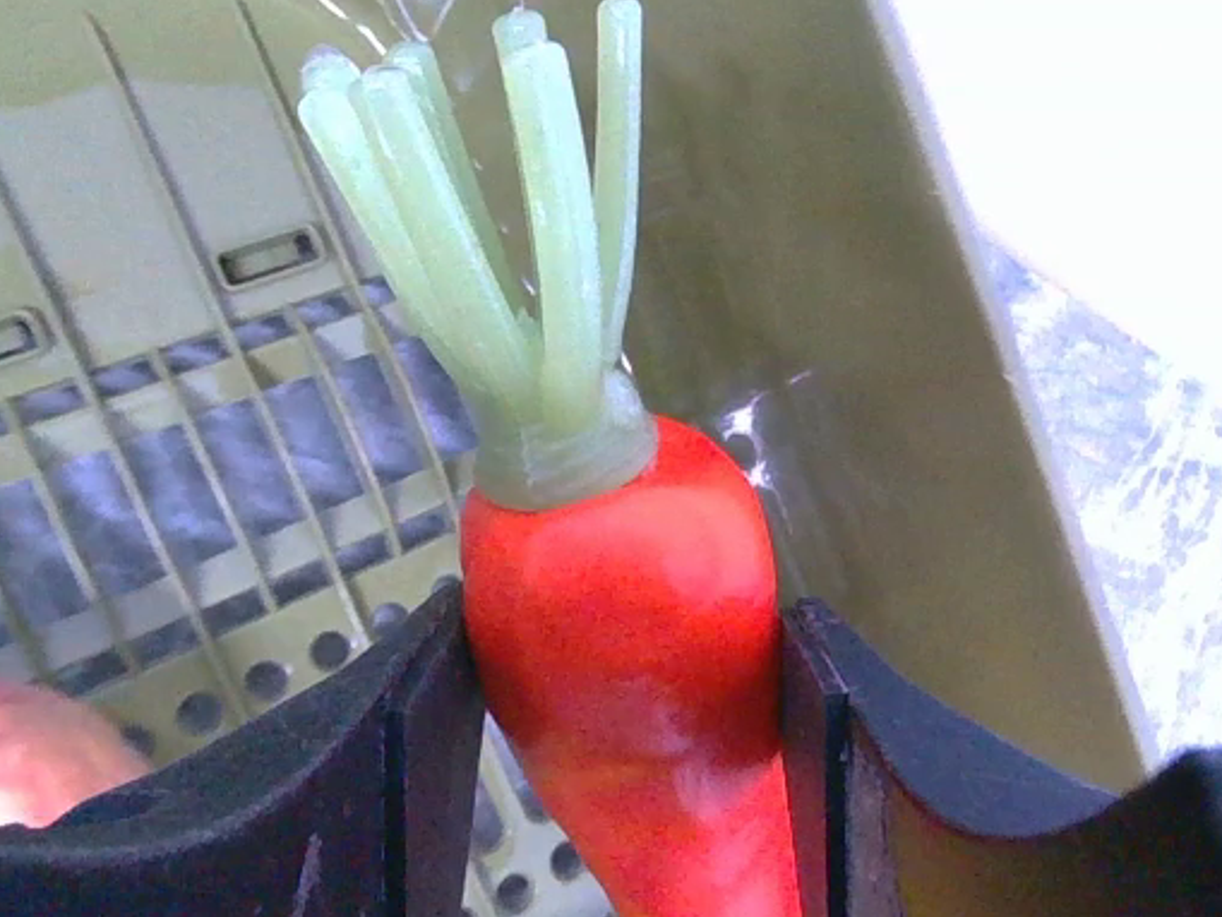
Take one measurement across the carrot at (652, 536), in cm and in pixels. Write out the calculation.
True size ≈ 3.7 cm
Edge pixels: (467, 582), (760, 510)
Apparent size = sqrt((760 - 467)^2 + (582 - 510)^2) = 302 px
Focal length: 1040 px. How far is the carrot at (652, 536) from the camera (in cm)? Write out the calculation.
Distance = focal length * true size / apparent size = 1040 * 3.7 / 302 = 12.7 cm
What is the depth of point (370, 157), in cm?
10.3
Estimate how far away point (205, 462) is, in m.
0.244
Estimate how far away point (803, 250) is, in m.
0.197
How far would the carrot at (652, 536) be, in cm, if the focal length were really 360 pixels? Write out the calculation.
Distance = focal length * true size / apparent size = 360 * 3.7 / 302 = 4.4 cm
